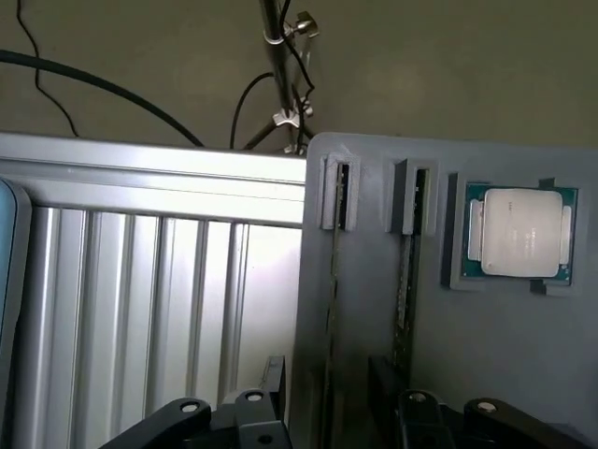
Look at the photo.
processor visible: yes
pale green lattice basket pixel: not in view
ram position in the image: 334,271
